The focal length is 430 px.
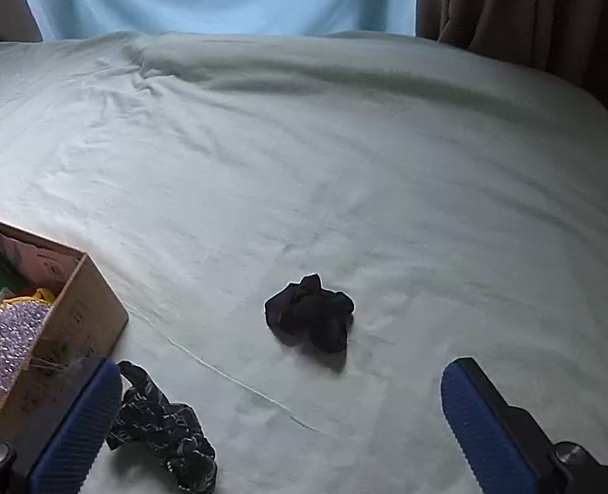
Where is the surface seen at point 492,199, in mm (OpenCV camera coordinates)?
(208, -52, 441)

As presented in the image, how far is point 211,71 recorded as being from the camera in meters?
0.616

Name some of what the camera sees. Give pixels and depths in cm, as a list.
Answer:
- patterned dark cloth (165, 430): 27.5 cm
- bed (347, 161): 49.0 cm
- open cardboard box (67, 322): 29.1 cm

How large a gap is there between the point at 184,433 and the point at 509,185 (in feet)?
1.359

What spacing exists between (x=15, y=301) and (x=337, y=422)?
0.951 feet

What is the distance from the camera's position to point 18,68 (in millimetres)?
774

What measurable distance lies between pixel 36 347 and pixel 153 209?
23.4 centimetres

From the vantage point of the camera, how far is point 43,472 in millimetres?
65

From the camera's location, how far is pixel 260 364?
34.6 cm

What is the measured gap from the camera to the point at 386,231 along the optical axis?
1.394 feet

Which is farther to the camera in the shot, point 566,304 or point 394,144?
point 394,144

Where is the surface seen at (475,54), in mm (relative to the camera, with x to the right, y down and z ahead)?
(259, -285, 562)

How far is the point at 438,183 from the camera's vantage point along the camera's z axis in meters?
0.460

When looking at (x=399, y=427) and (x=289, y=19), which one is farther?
(x=289, y=19)

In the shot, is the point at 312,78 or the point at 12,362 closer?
the point at 12,362

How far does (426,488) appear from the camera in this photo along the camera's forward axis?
0.272 metres

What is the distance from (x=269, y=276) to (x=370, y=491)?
212 mm

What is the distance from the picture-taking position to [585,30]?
540 mm
